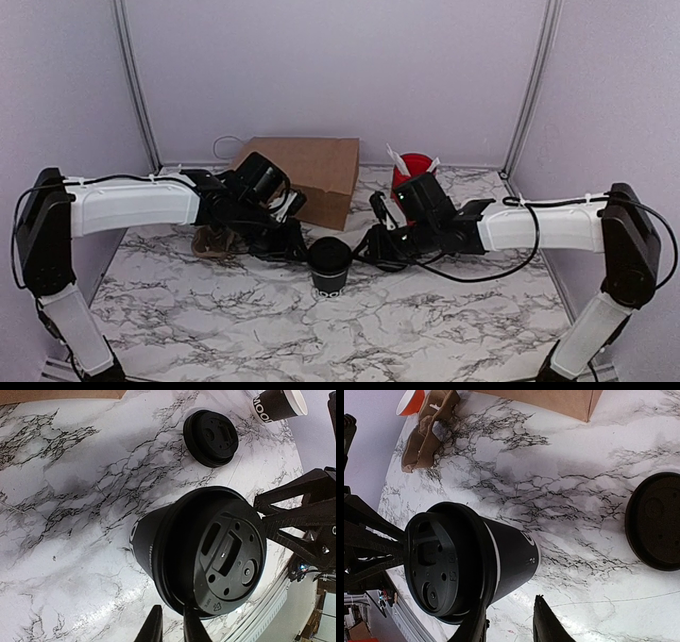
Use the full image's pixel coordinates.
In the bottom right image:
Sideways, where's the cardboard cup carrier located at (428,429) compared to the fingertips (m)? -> Looks like 0.148 m left.
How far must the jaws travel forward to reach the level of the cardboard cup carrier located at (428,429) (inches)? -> 10.8 in forward.
